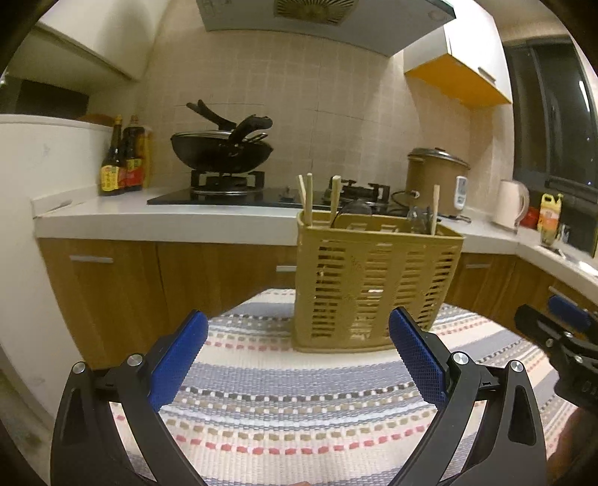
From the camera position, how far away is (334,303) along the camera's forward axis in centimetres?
22.1

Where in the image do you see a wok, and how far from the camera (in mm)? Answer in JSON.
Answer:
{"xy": [221, 149], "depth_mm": 488}

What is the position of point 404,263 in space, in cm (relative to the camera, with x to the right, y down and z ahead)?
(10.1, 1.5, 20.4)

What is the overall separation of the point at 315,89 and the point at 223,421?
1.066 m

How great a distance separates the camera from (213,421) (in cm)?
14.4

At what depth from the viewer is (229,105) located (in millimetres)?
779

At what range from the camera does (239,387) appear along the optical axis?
7.29 inches

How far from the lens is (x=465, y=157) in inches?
40.28

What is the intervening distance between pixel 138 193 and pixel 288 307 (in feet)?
2.104

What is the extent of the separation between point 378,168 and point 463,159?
24.54 inches

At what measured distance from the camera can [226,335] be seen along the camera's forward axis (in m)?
0.252

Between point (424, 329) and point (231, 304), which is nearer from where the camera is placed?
point (424, 329)

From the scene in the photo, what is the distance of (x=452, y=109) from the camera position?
91.3 centimetres

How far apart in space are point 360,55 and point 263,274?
3.534 ft

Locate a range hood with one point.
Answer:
(318,22)

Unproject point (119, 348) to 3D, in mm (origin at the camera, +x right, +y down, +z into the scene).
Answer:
(-470, 263, 422)

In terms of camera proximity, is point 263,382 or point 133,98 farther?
point 133,98

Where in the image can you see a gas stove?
(269, 190)

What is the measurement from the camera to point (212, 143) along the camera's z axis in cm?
47.5

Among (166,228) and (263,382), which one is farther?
(166,228)
